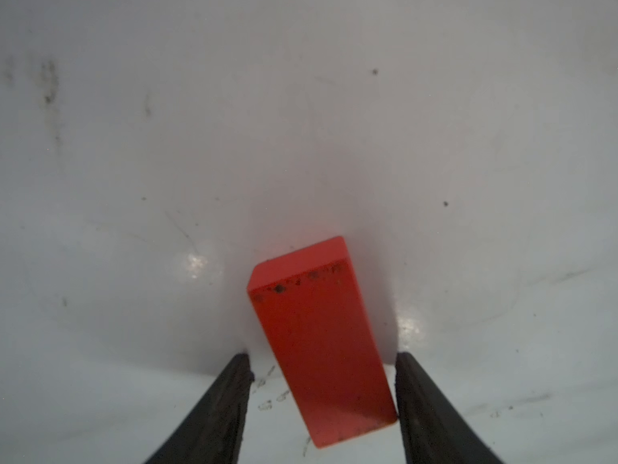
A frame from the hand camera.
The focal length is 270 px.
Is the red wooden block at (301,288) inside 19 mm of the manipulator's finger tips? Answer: nope
